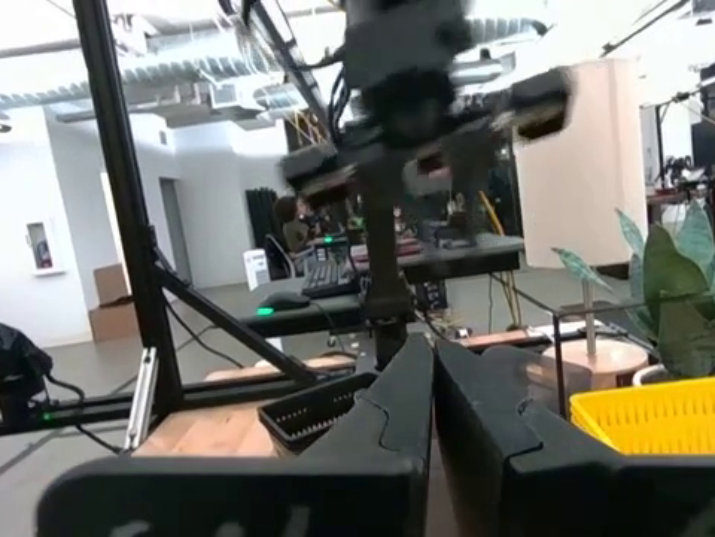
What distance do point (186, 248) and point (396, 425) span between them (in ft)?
15.675

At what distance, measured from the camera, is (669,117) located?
3.637 metres

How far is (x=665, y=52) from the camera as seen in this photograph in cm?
384.0

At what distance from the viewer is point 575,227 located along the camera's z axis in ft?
1.793

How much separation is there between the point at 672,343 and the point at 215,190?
4.534 m

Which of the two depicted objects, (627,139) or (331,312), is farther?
(331,312)

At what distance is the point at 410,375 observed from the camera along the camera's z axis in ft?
0.266

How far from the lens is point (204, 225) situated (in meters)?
4.579

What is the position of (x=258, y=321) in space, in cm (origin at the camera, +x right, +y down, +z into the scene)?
(-21.2, 11.5, 106.3)

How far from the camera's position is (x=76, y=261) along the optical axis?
426.6 cm

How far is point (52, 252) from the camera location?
13.888 ft

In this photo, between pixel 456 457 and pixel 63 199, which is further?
pixel 63 199

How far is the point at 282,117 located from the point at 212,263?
59.35 inches

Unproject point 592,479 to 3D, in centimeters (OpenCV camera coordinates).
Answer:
(1.9, 1.7, 3.7)

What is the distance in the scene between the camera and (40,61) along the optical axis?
12.951 feet

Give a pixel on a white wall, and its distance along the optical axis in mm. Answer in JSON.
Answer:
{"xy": [21, 224], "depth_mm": 4208}

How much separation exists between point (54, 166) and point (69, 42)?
1008mm

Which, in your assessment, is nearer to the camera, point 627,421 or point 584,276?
point 627,421
